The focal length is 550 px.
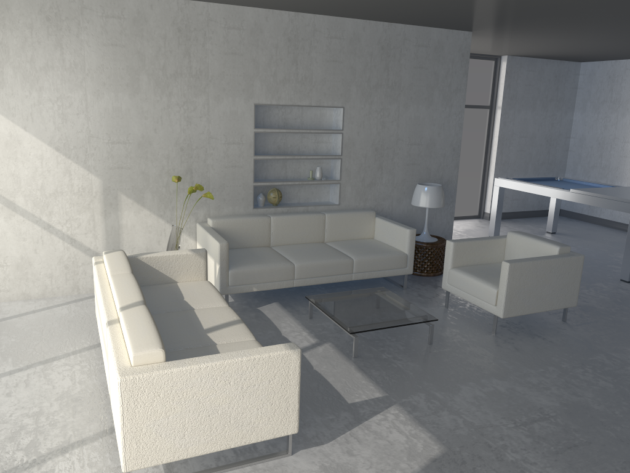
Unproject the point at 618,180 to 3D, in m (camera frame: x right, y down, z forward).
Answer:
(4.60, -0.86, 8.29)

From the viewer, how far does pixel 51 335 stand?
3.93 meters

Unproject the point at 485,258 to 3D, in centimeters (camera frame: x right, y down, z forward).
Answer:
(150, 20, 481)

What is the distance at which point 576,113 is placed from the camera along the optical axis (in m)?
8.89

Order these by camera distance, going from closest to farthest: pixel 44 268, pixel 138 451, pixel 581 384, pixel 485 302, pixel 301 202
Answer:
pixel 138 451 → pixel 581 384 → pixel 485 302 → pixel 44 268 → pixel 301 202

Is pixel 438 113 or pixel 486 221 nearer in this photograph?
pixel 438 113

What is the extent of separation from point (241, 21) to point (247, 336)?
298 cm

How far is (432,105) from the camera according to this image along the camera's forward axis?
5825 millimetres

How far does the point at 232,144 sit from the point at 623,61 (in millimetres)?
6397

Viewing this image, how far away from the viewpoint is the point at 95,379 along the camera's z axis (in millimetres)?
3345

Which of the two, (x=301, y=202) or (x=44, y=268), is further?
(x=301, y=202)

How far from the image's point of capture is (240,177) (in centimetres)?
513

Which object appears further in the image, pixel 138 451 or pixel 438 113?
pixel 438 113

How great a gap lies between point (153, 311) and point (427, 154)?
143 inches

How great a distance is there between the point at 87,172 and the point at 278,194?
5.76 ft

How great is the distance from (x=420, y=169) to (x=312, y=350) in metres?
2.86

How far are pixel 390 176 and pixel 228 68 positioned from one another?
80.2 inches

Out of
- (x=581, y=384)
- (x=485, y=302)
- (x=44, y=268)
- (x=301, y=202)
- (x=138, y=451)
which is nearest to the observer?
(x=138, y=451)

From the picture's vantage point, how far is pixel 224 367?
7.76 feet

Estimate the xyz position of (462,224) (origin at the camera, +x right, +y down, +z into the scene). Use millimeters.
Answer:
(2240, -182, 8295)

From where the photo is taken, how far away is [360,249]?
513cm

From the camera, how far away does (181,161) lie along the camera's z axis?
16.0 feet

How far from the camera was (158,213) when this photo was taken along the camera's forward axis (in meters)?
4.89
